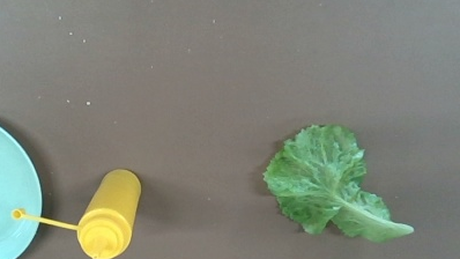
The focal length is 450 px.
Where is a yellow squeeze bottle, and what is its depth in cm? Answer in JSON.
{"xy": [106, 224], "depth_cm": 37.6}
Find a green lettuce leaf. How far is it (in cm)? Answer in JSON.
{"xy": [314, 176], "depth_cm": 49.9}
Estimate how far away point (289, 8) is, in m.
0.472
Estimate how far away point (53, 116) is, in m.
0.508
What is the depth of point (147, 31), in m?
0.482
